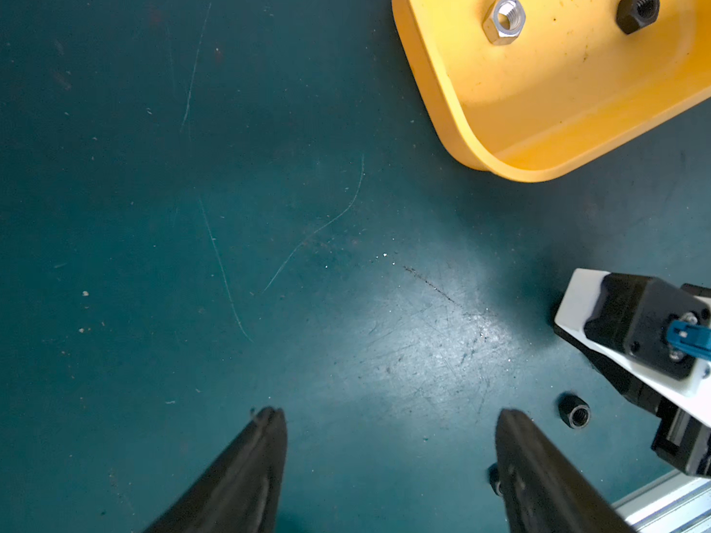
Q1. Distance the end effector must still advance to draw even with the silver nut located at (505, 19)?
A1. About 7.9 inches.

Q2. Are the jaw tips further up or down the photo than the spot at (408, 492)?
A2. Up.

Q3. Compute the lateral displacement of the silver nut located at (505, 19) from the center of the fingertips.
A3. Right: 3.1 inches.

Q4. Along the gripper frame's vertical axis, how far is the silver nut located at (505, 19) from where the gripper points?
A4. Up: 4.6 inches.

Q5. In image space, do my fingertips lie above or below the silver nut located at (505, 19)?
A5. Below.

